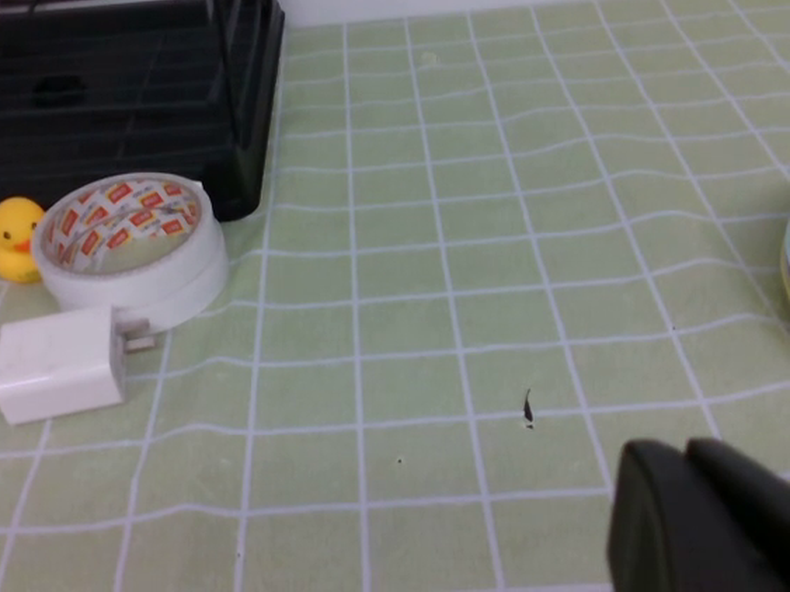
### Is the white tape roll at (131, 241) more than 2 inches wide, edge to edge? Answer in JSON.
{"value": true}

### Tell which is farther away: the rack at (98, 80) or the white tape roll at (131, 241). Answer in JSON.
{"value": "rack"}

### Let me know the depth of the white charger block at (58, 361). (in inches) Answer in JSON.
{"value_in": 14.8}

